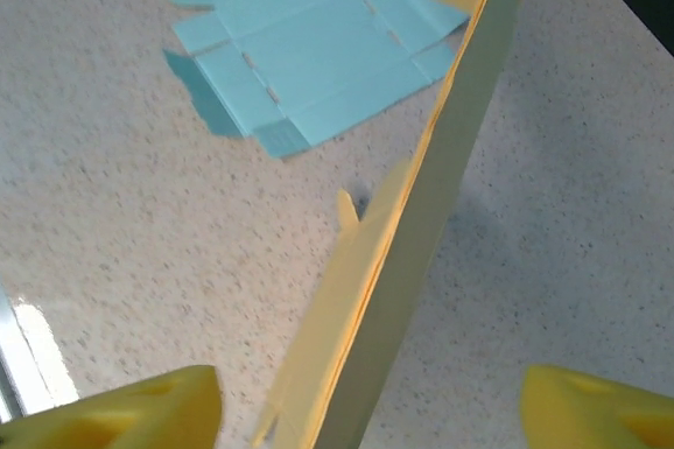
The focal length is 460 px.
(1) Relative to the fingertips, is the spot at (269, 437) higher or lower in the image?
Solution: Lower
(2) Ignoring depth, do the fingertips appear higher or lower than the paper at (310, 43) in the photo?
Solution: Lower
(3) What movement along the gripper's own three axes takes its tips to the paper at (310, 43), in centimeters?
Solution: Left: 6 cm, up: 3 cm, forward: 42 cm
